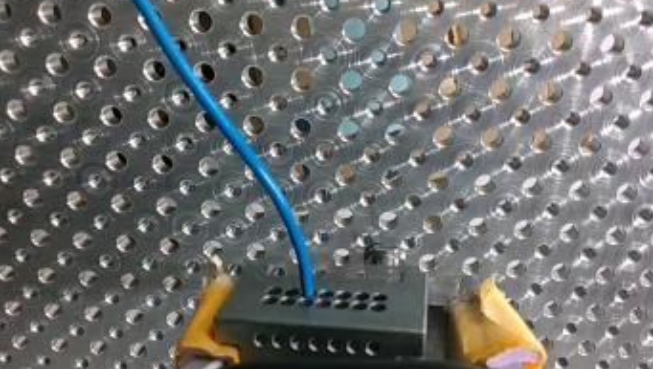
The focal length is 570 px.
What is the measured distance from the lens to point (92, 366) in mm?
298

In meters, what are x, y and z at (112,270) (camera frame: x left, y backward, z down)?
(0.102, -0.277, 0.041)

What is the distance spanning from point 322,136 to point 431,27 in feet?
0.203

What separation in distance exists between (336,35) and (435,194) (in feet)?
0.261

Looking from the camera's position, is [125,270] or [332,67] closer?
[332,67]

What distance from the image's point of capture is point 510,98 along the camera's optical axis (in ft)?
0.774

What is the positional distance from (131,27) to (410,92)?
115 mm

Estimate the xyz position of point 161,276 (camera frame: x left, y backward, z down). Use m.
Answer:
(0.079, -0.277, 0.044)

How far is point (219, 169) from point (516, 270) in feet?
0.470

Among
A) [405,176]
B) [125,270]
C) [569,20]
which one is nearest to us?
[569,20]

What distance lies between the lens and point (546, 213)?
253 mm

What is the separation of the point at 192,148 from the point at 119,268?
7.3cm

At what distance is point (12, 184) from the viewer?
0.265 m

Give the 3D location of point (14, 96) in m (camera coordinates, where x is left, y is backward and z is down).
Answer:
(0.131, -0.251, -0.037)

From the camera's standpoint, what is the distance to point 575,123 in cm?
23.7

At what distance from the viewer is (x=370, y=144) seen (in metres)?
0.247

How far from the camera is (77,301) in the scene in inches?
11.21

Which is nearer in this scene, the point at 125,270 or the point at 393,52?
the point at 393,52

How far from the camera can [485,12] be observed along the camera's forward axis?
225 mm

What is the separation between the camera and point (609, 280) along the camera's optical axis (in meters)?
0.261

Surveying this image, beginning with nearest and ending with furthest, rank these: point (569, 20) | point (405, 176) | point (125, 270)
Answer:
point (569, 20), point (405, 176), point (125, 270)

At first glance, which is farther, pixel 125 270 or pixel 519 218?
pixel 125 270

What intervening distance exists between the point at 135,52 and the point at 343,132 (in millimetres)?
91
